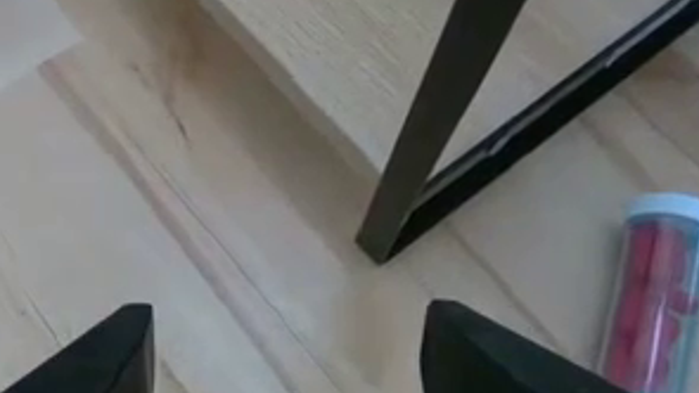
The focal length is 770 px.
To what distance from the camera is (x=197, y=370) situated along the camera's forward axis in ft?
0.72

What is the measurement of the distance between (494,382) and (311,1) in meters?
0.16

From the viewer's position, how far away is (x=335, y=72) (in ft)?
0.71

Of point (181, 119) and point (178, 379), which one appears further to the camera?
point (181, 119)

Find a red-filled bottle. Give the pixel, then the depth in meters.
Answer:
(659, 301), 0.235 meters

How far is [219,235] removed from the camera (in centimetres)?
23.9

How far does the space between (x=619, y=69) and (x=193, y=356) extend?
169mm

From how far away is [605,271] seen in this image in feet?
0.83

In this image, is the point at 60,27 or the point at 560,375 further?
the point at 60,27

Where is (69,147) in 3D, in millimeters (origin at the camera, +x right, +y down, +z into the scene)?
(-93, -16, 244)

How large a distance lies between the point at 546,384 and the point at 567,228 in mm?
182

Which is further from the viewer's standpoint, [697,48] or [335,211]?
[697,48]

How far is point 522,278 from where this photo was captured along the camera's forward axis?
9.74 inches

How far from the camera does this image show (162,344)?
0.730 ft

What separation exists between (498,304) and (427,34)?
0.08 metres

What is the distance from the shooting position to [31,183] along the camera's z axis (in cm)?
23.7

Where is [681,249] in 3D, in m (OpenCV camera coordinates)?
(0.093, 0.015, 0.237)

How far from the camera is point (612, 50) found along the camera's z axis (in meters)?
0.23
